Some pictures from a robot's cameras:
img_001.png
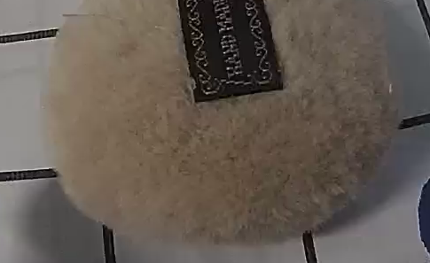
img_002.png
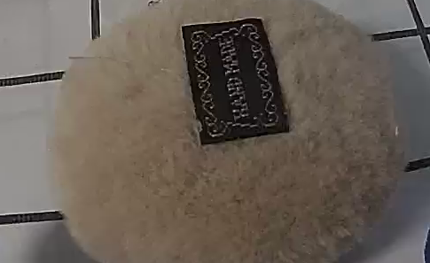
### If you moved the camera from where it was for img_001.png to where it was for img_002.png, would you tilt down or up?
Up.

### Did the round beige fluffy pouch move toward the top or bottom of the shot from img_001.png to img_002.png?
Bottom.

